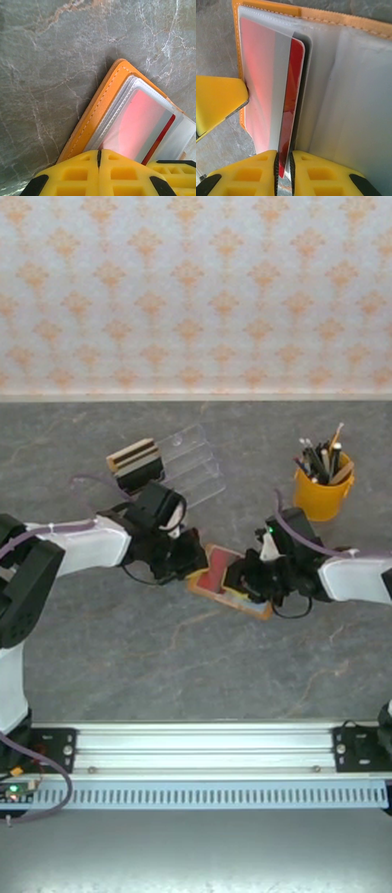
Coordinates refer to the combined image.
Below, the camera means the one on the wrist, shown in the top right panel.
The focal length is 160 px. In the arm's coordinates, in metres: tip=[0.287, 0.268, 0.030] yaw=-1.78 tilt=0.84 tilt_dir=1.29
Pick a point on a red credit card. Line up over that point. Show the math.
Red credit card: at (292, 102)
Where the gripper would land: (284, 156)
Gap right in the picture ~ 0.006 m
Gap up in the picture ~ 0.037 m
Picture right, in the arm's axes = (cos(yaw), sin(yaw)) = (cos(-1.78), sin(-1.78)) = (-0.208, -0.978)
Picture up, in the arm's axes = (-sin(yaw), cos(yaw)) = (0.978, -0.208)
Move = gap right * picture right + gap up * picture up = 0.006 * (-0.208, -0.978) + 0.037 * (0.978, -0.208) = (0.035, -0.014) m
New position = tip + move = (0.287, 0.268) + (0.035, -0.014) = (0.322, 0.254) m
Length of the move = sqrt(0.035**2 + (-0.014)**2) = 0.038 m
Lined up before moving (within 0.02 m)? 0.038 >= 0.02, so no
